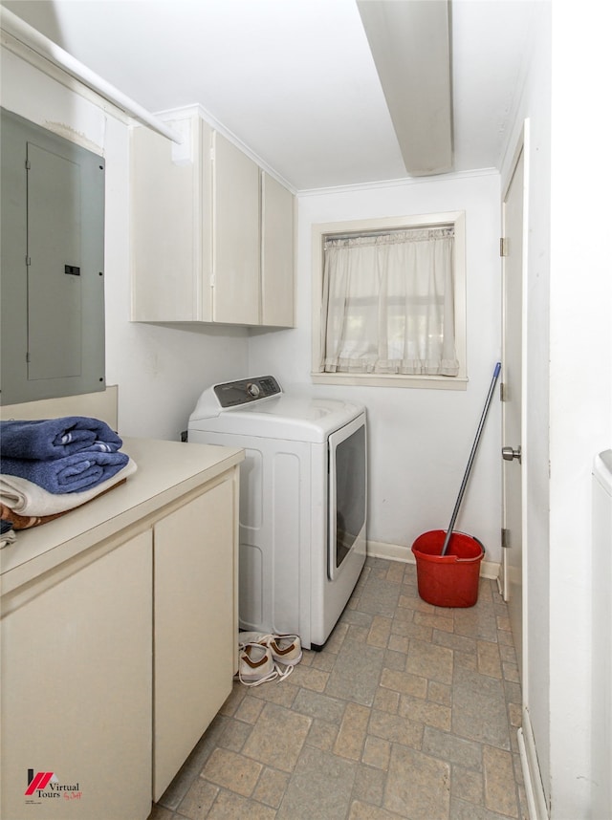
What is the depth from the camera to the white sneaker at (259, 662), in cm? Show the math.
Opposite edges: (255, 642), (255, 686)
Real size across the view ≈ 18.0 cm
Apparent size = 686 - 642 = 44 px
Focal length ≈ 430 px
Distance = focal length × real size / apparent size = 430 × 18.0 / 44 = 175.9 cm
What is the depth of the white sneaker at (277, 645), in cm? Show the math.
Opposite edges: (239, 646), (302, 651)
Real size across the view ≈ 27.5 cm
Apparent size = √((302 - 239)² + (651 - 646)²) = 63 px
Distance = focal length × real size / apparent size = 430 × 27.5 / 63 = 187.7 cm
